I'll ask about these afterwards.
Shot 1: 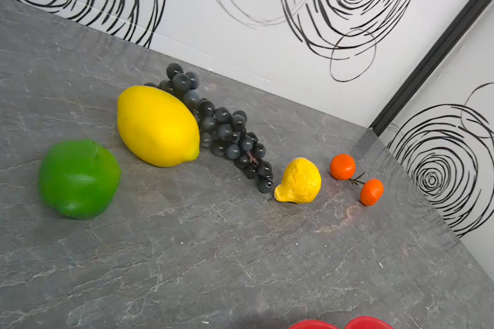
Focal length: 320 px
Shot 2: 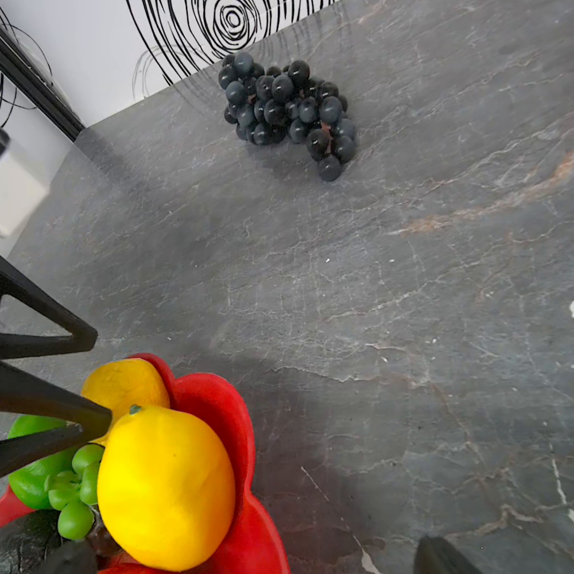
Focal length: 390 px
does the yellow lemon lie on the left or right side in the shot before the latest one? left
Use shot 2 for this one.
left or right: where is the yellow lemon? left
